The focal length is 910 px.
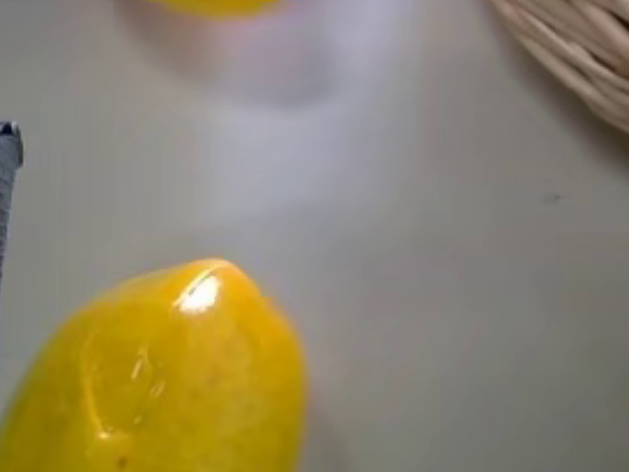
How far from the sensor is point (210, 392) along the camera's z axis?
16.0cm

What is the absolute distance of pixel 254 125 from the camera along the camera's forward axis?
0.240m

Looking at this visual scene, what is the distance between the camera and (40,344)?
0.676 ft

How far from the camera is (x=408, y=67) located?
10.05 inches

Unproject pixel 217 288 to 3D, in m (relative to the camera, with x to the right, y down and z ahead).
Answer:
(-0.018, 0.010, 0.174)

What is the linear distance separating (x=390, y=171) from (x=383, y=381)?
0.057 metres

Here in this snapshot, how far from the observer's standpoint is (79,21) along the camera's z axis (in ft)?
0.822

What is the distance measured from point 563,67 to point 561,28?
1.1cm

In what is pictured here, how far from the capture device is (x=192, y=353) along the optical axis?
0.163 meters

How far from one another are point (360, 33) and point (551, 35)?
5.5 centimetres

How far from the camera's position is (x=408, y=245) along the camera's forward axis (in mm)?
226

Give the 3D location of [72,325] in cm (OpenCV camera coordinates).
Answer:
(-4.6, 1.7, 17.3)

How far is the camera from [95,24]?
0.822ft

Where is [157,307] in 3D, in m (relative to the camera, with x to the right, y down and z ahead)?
(-0.029, 0.013, 0.169)

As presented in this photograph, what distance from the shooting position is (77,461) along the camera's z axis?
152 mm
